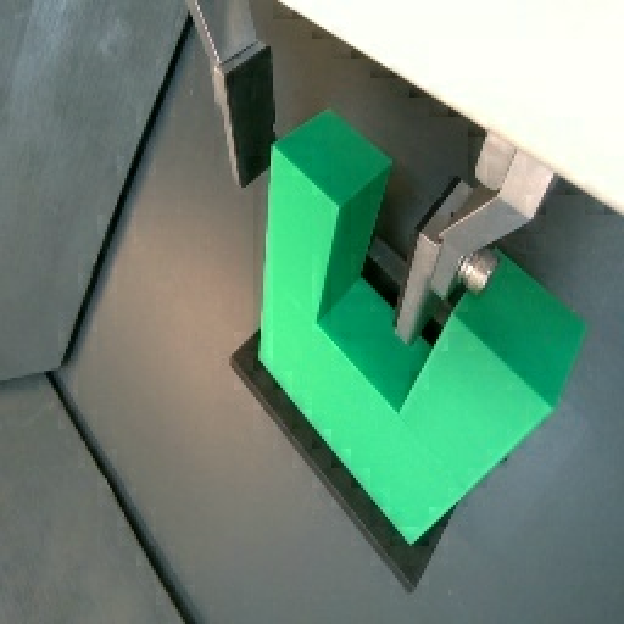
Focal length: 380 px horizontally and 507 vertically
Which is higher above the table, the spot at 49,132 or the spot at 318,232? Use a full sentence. Of the spot at 49,132 and the spot at 318,232, the spot at 318,232 is higher.
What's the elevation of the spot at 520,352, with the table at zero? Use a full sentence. The spot at 520,352 is 0.089 meters above the table.
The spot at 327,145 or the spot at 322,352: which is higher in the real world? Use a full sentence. The one that's higher is the spot at 327,145.
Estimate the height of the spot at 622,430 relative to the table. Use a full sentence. Measured up from the table, the spot at 622,430 is at 0.000 meters.
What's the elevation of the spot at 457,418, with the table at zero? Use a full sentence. Relative to the table, the height of the spot at 457,418 is 0.078 meters.
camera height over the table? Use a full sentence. The camera is 0.203 meters above the table.
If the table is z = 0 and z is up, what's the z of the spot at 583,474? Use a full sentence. Measured up from the table, the spot at 583,474 is at 0.000 meters.
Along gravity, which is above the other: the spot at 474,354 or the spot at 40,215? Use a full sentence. The one that's higher is the spot at 474,354.
